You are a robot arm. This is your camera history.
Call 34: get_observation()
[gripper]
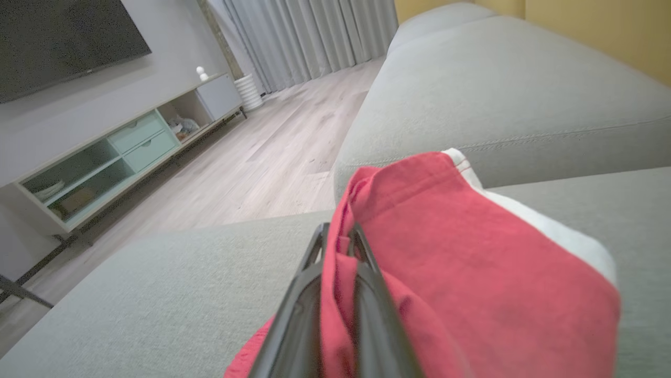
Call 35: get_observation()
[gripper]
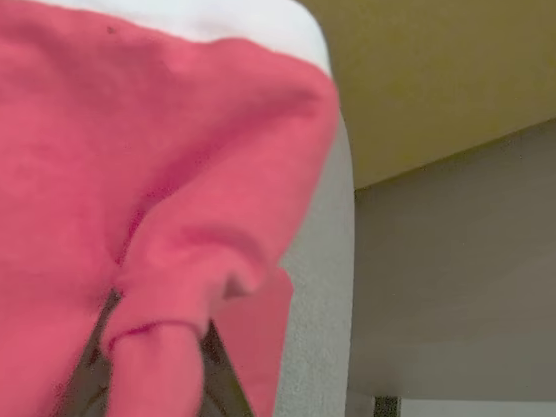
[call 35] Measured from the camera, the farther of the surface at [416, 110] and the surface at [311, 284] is the surface at [416, 110].
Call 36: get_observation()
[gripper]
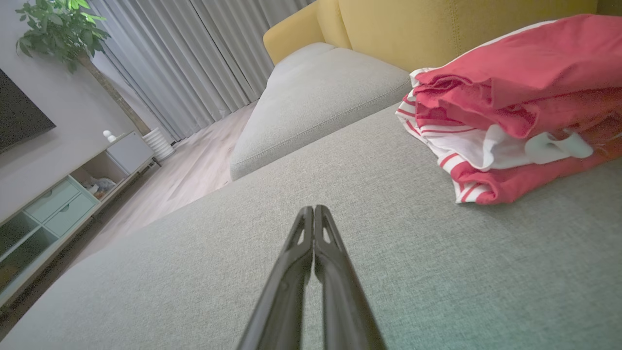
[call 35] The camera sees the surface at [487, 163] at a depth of 2 feet.
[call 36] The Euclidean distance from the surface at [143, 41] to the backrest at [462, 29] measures 13 feet.
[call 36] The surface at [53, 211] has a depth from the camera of 5 feet.
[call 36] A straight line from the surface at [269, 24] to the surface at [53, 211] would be 10 feet long.
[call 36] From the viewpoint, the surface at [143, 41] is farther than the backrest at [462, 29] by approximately 8 feet.
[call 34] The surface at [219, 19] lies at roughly 10 feet from the camera.
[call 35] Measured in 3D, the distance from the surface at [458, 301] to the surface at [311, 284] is 1 foot.
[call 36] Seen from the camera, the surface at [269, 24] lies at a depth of 10 feet.
